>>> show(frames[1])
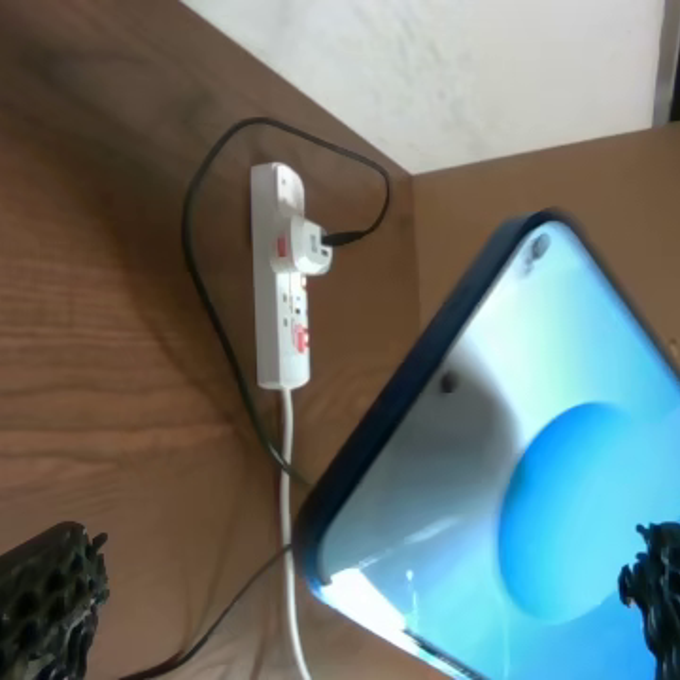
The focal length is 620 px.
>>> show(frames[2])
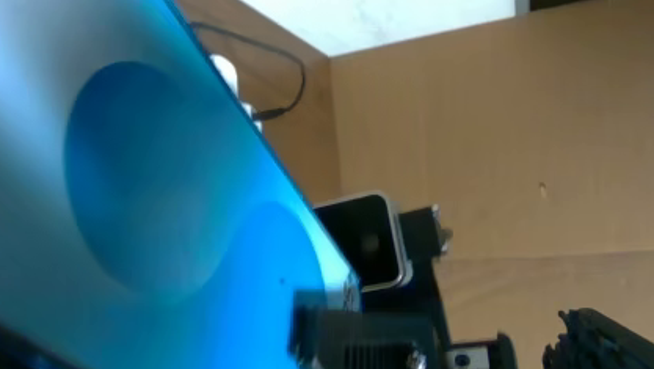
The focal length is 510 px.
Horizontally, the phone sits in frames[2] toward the left.
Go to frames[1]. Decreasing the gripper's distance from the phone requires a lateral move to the right.
